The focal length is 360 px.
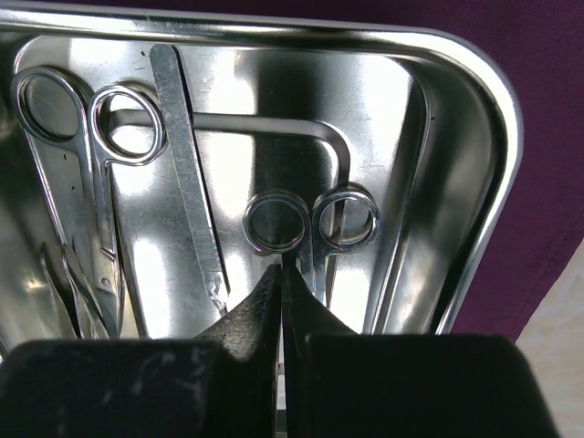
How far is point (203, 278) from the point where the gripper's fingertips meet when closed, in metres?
0.04

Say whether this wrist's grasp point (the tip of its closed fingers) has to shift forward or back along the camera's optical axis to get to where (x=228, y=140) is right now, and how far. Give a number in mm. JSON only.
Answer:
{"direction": "back", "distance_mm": 22}

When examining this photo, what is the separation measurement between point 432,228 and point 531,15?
6.9 cm

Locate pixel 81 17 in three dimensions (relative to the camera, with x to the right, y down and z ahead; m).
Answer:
(-0.043, -0.041, 0.072)

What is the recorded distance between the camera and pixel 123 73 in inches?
4.60

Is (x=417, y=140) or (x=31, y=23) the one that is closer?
(x=31, y=23)

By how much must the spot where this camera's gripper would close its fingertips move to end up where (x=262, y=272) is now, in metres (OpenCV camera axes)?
(-0.009, 0.002, 0.007)

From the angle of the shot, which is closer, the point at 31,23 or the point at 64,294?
the point at 31,23

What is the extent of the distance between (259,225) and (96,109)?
7.1 centimetres

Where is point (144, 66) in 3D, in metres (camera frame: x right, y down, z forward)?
(-0.048, -0.051, 0.115)

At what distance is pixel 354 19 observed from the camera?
4.17 inches

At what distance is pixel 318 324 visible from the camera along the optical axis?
3.37 inches

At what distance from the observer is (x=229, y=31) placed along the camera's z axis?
0.07 m

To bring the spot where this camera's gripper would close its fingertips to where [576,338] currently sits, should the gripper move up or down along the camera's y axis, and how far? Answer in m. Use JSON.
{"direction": "down", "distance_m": 0.038}

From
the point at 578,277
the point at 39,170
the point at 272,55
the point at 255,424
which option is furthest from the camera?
the point at 578,277

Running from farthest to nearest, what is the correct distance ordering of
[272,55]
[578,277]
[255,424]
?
[578,277]
[272,55]
[255,424]

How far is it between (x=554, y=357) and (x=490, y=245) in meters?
0.09

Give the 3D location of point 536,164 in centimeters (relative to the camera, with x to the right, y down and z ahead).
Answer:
(8.7, -2.1, 12.6)

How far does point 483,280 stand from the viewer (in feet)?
0.51

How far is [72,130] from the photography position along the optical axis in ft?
0.42

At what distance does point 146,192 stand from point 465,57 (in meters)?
0.12

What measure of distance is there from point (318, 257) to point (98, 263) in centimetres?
9.8

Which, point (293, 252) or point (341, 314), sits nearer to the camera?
point (293, 252)

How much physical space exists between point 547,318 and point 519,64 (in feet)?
0.41

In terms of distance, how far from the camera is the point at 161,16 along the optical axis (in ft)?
0.23

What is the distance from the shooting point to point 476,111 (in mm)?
85

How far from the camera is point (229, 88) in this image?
0.387ft
